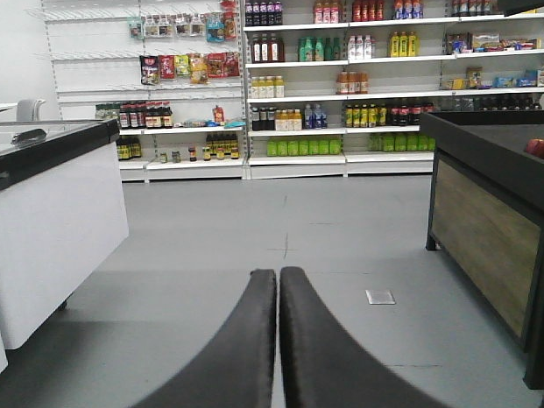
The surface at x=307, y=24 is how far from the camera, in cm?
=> The range from the camera to the surface at x=307, y=24 is 396 centimeters.
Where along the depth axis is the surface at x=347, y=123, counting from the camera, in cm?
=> The surface at x=347, y=123 is at a depth of 404 centimeters.
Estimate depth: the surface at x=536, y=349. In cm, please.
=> The surface at x=536, y=349 has a depth from the camera of 137 centimeters.
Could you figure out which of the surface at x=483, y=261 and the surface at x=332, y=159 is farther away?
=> Between the surface at x=332, y=159 and the surface at x=483, y=261, the one that lies farther from the camera is the surface at x=332, y=159.
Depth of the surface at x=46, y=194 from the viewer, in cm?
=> The range from the camera to the surface at x=46, y=194 is 132 centimeters.
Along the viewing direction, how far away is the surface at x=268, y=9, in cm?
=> Relative to the camera, the surface at x=268, y=9 sits at a depth of 369 centimeters.
